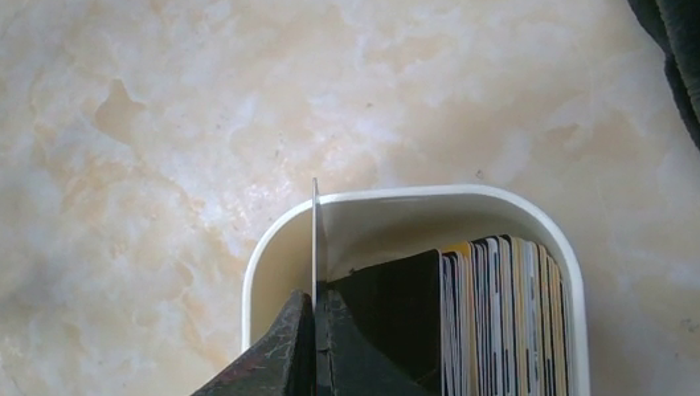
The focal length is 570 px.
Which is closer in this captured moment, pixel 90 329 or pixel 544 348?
pixel 544 348

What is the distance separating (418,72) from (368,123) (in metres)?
0.035

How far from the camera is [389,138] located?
10.76 inches

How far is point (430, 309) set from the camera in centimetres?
17.9

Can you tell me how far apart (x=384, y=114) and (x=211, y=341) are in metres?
0.136

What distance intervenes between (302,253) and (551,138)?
0.126 metres

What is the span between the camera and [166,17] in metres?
0.329

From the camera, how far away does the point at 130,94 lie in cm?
32.0

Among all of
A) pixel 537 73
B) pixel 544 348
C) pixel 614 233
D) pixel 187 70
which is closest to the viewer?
pixel 544 348

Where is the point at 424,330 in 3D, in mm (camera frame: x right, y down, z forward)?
(23, 41, 178)

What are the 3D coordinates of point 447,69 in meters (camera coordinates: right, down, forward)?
(0.046, -0.061, 0.275)

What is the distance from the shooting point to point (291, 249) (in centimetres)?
19.5

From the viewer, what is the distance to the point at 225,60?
0.310 metres

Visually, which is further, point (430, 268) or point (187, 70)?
point (187, 70)

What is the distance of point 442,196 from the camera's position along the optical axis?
17.9 centimetres

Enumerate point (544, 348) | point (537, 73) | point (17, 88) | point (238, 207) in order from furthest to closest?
1. point (17, 88)
2. point (238, 207)
3. point (537, 73)
4. point (544, 348)

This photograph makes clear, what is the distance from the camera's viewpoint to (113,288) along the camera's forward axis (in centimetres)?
29.0

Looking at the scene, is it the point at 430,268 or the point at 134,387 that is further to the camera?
the point at 134,387

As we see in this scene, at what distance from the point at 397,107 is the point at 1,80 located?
0.825ft

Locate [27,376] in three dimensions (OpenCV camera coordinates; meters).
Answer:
(-0.169, 0.093, 0.289)

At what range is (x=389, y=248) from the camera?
0.206 m

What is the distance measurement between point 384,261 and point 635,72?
0.143 metres

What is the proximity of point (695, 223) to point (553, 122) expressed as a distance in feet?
0.228
